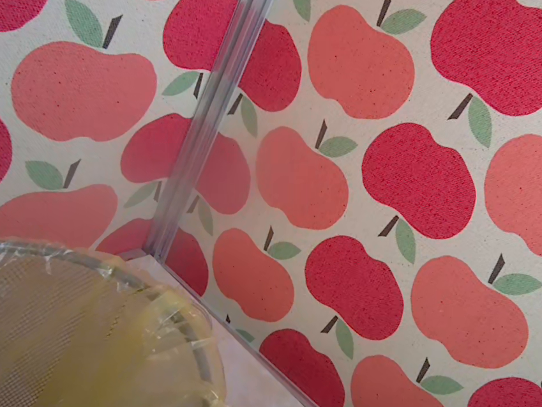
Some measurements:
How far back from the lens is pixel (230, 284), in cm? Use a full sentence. Seen from the camera, pixel (230, 284) lies at a depth of 85.7 cm.
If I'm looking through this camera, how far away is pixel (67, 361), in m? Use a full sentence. Along the camera's viewing axis, pixel (67, 361) is 0.410 m out.
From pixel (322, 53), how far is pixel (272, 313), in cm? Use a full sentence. From pixel (322, 53) to pixel (272, 313) it is 43.4 cm.
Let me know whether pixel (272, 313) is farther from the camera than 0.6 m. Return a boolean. true
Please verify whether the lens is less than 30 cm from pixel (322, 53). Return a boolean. false
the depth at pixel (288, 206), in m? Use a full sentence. In camera coordinates, pixel (288, 206) has a depth of 0.759 m.
